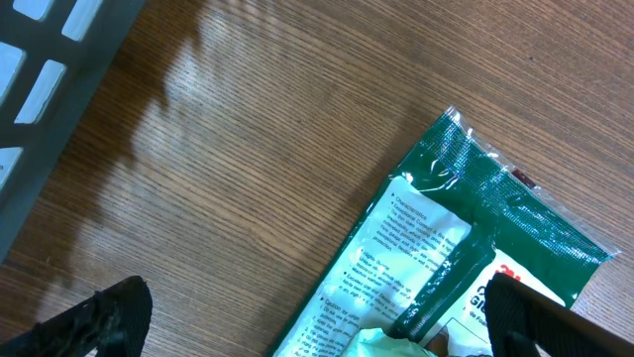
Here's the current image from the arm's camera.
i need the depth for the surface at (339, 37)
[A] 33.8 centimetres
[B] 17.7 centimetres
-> [B] 17.7 centimetres
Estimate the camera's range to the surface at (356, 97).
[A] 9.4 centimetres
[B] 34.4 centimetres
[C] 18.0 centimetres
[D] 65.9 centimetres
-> [C] 18.0 centimetres
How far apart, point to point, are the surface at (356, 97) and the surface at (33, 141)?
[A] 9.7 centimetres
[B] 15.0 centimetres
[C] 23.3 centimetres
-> [B] 15.0 centimetres
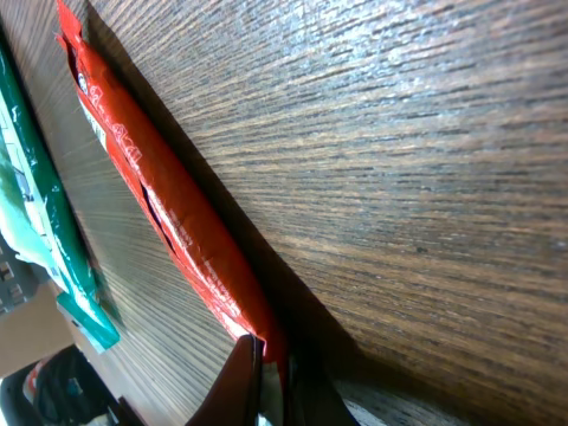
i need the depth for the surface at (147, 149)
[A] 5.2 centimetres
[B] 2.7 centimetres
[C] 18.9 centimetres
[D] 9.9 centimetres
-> [D] 9.9 centimetres
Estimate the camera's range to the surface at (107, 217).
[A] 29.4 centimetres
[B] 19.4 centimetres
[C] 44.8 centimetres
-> [B] 19.4 centimetres
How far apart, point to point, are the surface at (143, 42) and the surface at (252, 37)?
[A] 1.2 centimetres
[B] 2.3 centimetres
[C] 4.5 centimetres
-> [C] 4.5 centimetres
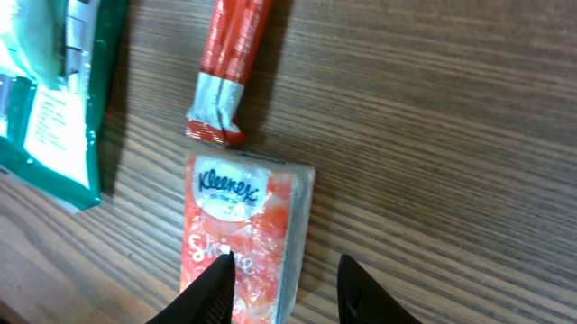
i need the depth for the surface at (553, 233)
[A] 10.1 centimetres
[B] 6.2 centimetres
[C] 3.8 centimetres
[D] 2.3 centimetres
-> [A] 10.1 centimetres
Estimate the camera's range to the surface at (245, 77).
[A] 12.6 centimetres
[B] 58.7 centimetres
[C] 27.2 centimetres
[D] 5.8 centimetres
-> [A] 12.6 centimetres
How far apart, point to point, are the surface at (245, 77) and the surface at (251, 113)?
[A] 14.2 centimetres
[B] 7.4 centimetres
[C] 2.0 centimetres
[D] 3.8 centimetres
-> [C] 2.0 centimetres
